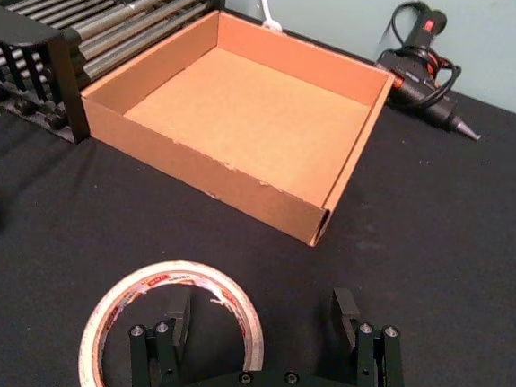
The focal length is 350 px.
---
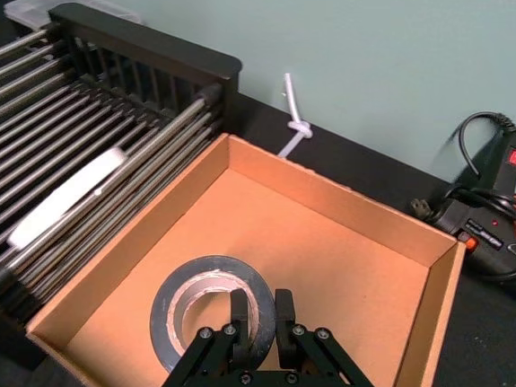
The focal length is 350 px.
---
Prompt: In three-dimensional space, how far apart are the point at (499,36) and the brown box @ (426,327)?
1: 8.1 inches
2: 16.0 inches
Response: 1

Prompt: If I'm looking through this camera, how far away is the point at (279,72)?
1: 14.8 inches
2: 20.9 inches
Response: 1

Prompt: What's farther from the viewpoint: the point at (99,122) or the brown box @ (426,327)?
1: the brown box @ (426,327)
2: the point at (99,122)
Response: 2

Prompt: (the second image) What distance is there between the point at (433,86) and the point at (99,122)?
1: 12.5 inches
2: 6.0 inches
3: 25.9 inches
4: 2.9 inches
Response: 1

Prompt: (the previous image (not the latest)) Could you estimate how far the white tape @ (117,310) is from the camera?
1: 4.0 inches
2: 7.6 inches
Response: 2

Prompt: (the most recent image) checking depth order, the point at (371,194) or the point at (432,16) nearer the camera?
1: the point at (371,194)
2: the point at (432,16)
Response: 2

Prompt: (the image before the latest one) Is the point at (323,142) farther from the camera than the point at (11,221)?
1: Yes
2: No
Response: 1

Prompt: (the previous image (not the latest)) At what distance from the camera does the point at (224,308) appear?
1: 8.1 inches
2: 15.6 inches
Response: 1

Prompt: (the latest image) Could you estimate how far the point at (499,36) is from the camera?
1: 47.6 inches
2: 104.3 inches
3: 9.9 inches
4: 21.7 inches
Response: 3

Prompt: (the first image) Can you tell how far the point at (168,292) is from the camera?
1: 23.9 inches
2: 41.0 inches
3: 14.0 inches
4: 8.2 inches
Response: 4

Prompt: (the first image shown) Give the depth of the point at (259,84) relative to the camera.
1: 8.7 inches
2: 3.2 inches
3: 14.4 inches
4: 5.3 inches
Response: 3

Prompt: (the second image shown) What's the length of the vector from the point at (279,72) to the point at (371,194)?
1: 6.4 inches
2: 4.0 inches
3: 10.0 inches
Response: 1

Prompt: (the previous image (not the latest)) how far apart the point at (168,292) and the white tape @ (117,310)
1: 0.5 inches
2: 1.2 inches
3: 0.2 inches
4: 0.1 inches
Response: 2

